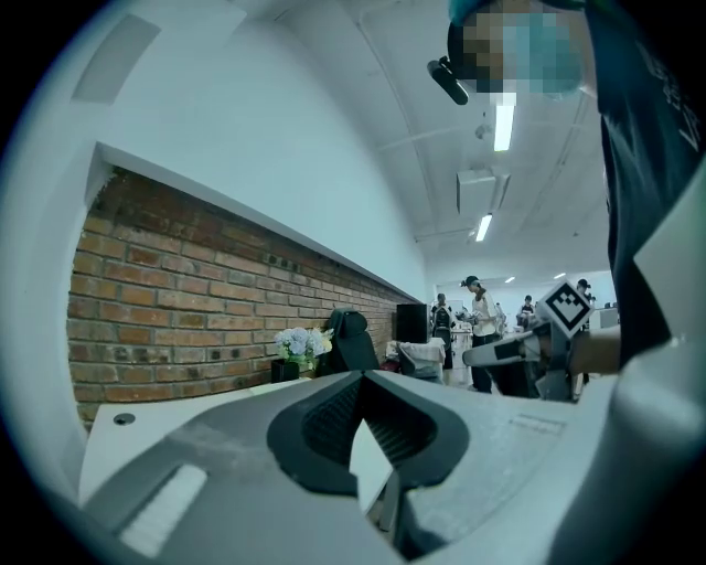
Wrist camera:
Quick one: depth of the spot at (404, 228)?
2.6 m
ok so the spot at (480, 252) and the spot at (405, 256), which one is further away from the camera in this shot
the spot at (480, 252)
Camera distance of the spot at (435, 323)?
3.0 m
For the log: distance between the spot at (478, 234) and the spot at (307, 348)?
4.3 m
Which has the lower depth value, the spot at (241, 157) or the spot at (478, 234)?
the spot at (241, 157)
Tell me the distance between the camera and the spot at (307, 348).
0.6 m
